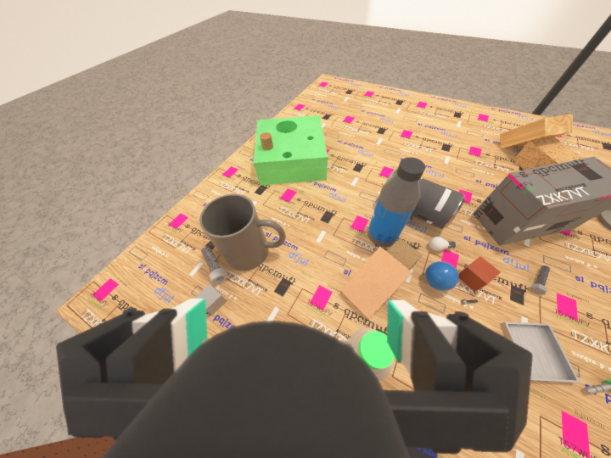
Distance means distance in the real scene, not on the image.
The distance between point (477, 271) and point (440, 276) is 6 centimetres.
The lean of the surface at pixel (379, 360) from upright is 90 degrees.
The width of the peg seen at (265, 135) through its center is 2 centimetres.
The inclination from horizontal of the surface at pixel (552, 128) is 40 degrees.
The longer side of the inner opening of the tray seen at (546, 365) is 6 centimetres.
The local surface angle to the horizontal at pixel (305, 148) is 0 degrees.
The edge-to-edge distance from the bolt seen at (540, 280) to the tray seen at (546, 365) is 4 centimetres.
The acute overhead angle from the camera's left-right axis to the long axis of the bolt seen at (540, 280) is 49 degrees.
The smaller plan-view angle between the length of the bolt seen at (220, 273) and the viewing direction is 30 degrees.
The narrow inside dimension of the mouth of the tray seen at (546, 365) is 5 centimetres.
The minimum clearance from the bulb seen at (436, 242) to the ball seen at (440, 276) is 3 centimetres.
